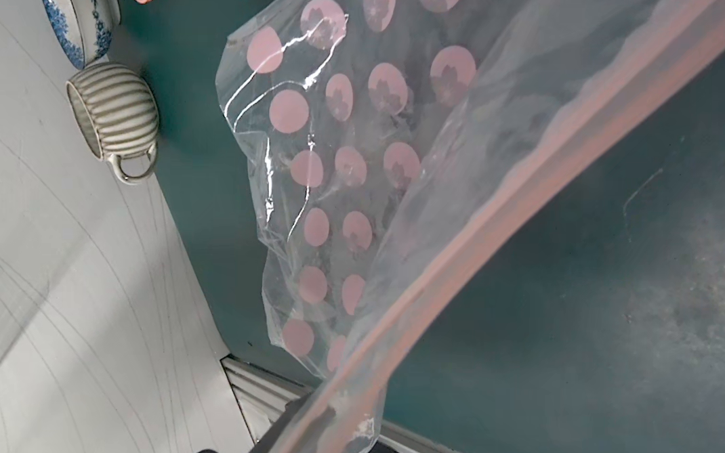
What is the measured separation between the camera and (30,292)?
0.551 meters

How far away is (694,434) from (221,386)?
0.640 metres

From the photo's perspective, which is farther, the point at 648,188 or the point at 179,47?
the point at 179,47

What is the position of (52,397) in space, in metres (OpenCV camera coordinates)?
(-0.421, 0.215, 0.557)

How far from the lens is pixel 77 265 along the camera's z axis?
0.587 m

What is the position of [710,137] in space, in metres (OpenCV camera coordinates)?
(0.120, -0.028, 0.178)

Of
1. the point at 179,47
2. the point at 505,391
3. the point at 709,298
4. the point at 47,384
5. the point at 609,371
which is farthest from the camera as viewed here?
the point at 47,384

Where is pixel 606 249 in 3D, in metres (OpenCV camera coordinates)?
(0.106, 0.011, 0.215)

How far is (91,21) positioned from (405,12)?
1.311ft

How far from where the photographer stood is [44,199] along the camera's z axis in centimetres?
56.7

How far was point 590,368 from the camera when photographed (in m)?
0.238

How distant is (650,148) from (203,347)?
0.649 meters

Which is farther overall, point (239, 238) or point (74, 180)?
point (74, 180)

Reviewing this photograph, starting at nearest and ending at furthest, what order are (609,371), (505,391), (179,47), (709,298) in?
(709,298) < (609,371) < (505,391) < (179,47)

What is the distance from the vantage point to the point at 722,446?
20.6 centimetres

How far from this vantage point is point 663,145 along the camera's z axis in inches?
7.42

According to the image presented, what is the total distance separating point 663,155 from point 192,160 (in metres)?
0.450

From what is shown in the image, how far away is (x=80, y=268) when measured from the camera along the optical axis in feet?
1.933

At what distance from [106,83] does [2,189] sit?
0.211m

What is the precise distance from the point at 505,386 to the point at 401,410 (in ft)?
0.394

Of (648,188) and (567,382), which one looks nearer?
(648,188)

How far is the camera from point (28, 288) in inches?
21.59

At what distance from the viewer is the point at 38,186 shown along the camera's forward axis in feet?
1.850
